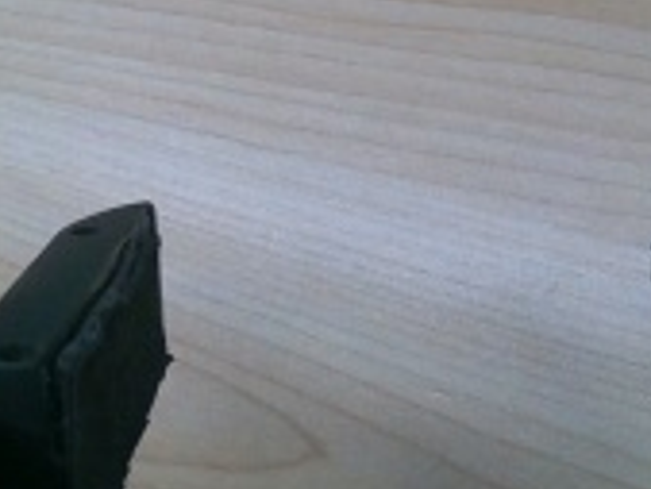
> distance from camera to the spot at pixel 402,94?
about 17.4 centimetres
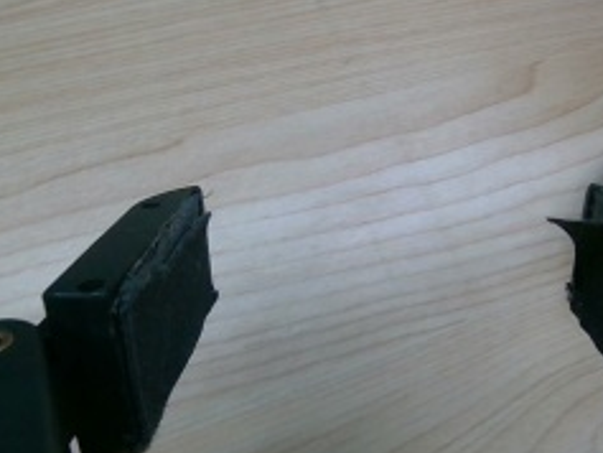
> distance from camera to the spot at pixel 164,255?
about 8.7 centimetres
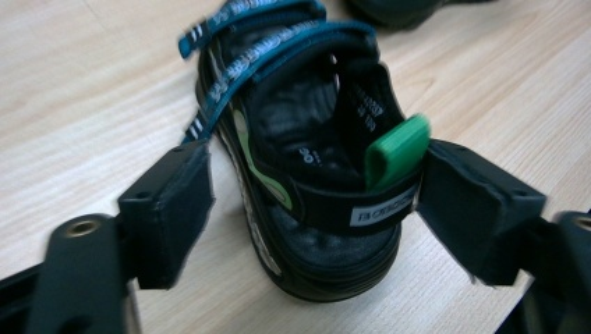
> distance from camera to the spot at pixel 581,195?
about 18.8 centimetres
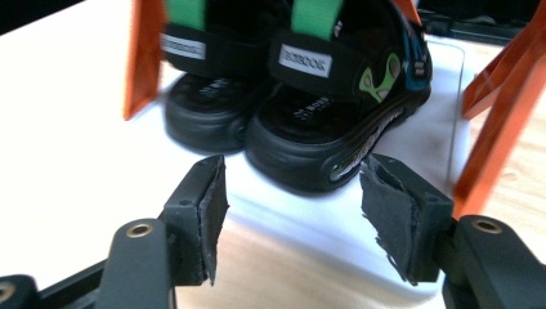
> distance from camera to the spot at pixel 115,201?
about 17.9 centimetres
